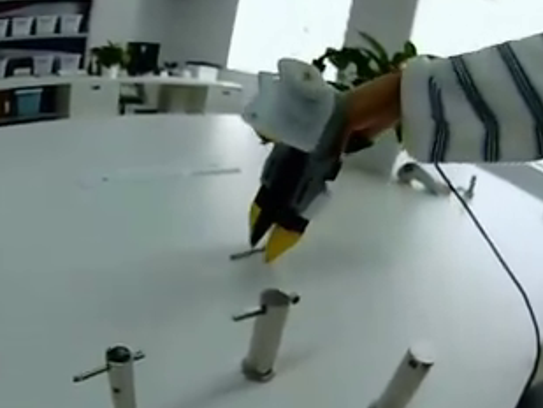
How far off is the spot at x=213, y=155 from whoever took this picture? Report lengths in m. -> 0.769 m.
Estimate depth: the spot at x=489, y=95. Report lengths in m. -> 0.269 m.
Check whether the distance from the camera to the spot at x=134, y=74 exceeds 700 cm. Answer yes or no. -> No.
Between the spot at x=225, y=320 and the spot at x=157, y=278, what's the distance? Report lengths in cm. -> 8.2 cm.
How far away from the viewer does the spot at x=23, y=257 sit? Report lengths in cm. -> 31.1 cm.
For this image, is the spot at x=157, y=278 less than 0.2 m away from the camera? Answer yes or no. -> No.
